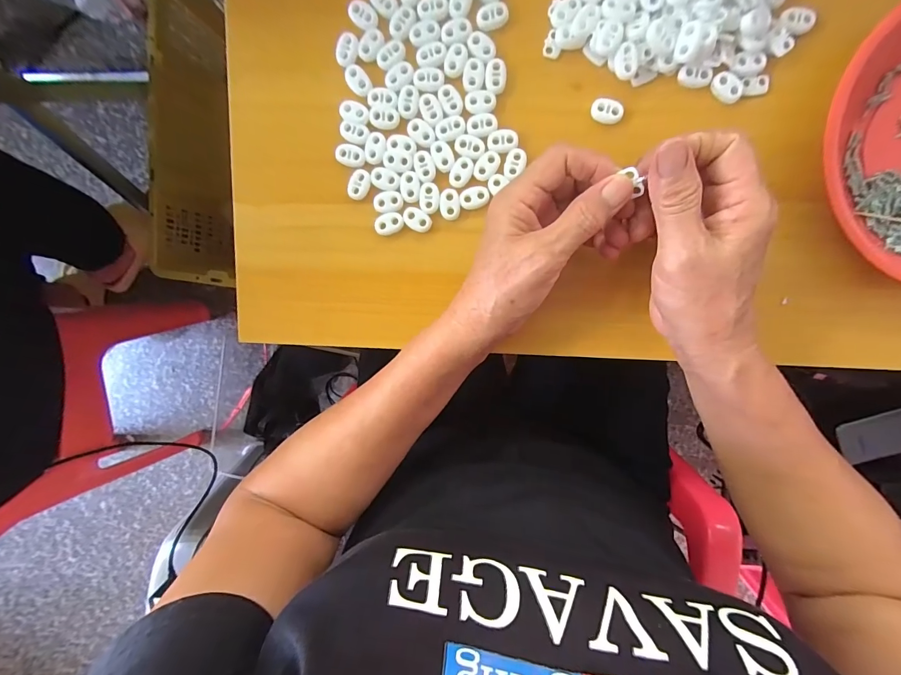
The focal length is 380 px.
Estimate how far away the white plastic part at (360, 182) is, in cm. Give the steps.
Edges: (358, 169), (358, 200)
Physical span ≈ 2.4 cm
Apparent span = 200 − 169 = 31 px
Distance from the camera = focal length × physical span / apparent span = 380 × 2.4 / 31 = 29.4 cm
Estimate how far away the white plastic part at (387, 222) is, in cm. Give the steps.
Edges: (373, 224), (404, 224)
Physical span ≈ 2.3 cm
Apparent span = 404 − 373 = 31 px
Distance from the camera = focal length × physical span / apparent span = 380 × 2.3 / 31 = 28.2 cm
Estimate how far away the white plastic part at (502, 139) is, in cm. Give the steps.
Edges: (486, 141), (518, 141)
Physical span ≈ 2.3 cm
Apparent span = 518 − 486 = 32 px
Distance from the camera = focal length × physical span / apparent span = 380 × 2.3 / 32 = 27.3 cm
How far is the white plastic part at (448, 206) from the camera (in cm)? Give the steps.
Edges: (449, 188), (449, 220)
Physical span ≈ 2.5 cm
Apparent span = 220 − 188 = 32 px
Distance from the camera = focal length × physical span / apparent span = 380 × 2.5 / 32 = 29.7 cm
